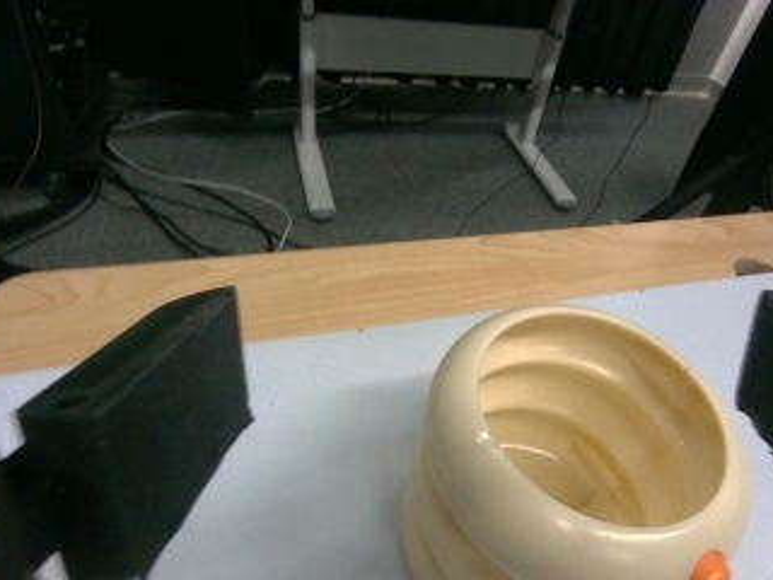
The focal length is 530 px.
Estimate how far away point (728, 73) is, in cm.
260.3
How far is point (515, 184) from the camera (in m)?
1.71
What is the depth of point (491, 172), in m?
1.74
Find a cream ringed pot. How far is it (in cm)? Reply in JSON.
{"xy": [578, 482], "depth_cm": 23.5}
